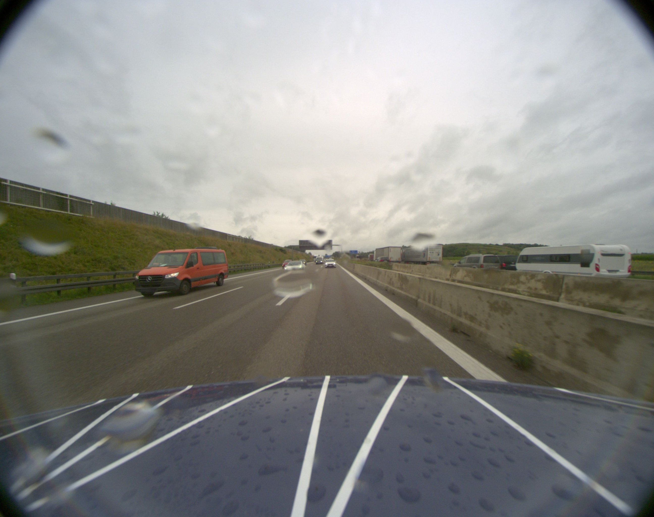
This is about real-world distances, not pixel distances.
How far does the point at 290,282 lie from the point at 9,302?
12.8 metres

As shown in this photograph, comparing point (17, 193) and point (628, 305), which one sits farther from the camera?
point (17, 193)

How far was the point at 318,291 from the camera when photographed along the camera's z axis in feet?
38.3

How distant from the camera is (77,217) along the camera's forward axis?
21.4m

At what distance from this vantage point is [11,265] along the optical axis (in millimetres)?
13122

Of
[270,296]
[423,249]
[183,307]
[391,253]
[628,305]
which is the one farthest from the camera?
[391,253]

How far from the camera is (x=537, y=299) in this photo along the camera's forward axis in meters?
7.10

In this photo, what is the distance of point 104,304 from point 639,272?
28.9 metres

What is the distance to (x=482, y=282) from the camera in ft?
32.2

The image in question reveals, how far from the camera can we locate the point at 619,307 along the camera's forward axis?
513 centimetres

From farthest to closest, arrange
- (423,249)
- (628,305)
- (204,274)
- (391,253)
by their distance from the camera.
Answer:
1. (391,253)
2. (423,249)
3. (204,274)
4. (628,305)

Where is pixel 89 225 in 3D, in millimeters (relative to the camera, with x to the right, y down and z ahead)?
(-22507, -3374, 21667)

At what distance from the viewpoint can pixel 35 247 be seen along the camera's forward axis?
15.4m

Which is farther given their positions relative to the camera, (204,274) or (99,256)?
(99,256)

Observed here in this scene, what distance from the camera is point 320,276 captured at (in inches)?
863

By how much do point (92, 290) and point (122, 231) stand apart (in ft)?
51.9

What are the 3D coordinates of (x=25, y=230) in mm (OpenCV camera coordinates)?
(-21600, -2186, 16373)

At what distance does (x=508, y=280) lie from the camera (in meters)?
8.49

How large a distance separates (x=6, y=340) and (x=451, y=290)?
14.3 metres

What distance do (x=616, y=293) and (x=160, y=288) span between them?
593 inches

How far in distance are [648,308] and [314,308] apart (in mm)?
7677

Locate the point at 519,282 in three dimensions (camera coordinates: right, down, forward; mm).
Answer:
(6652, 726, 7973)

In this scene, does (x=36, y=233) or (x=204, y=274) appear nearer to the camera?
(x=204, y=274)
